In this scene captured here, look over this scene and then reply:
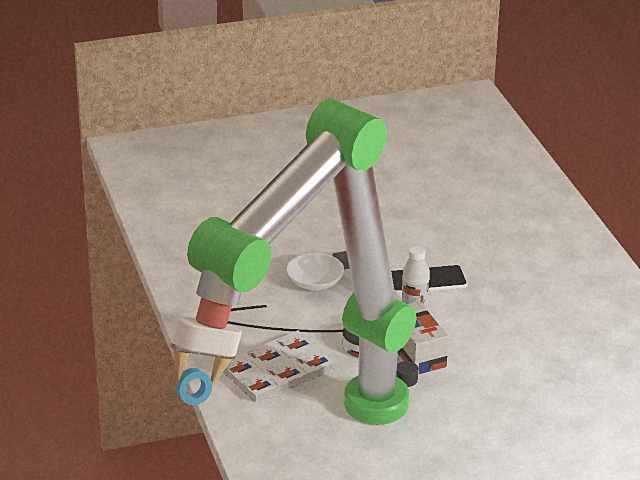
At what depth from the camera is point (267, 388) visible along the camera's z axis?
3.430 m

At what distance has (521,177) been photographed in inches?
159.90

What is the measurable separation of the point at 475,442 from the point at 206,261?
0.696 metres

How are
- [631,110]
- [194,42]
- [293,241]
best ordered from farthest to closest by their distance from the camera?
[631,110]
[194,42]
[293,241]

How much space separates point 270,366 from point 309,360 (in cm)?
7.2

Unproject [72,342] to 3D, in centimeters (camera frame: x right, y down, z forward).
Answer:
(-64.0, 26.5, 501.9)

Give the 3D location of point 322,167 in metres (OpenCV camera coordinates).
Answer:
(0.004, -0.111, 2.968)

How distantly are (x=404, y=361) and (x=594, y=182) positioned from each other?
234.0cm

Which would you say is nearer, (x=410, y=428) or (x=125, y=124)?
(x=410, y=428)

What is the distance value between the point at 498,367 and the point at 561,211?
0.550 meters

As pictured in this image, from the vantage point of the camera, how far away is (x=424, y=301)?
360.2 cm

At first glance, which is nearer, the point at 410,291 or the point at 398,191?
the point at 410,291

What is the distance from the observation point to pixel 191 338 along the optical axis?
2.908 meters

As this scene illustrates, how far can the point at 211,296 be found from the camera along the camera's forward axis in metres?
2.905

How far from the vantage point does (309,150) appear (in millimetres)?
2978

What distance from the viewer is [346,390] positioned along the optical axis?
3.402m

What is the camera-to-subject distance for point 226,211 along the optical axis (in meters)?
3.941
